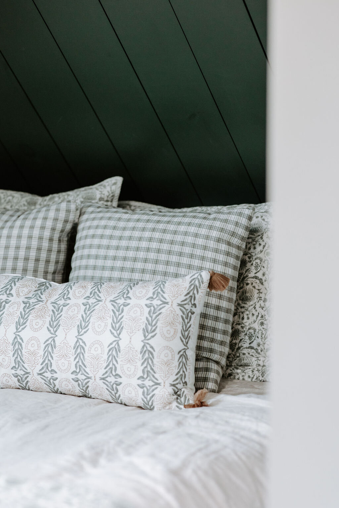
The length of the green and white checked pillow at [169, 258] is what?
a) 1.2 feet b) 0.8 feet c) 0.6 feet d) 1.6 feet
d
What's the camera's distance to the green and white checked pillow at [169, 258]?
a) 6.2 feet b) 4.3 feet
a
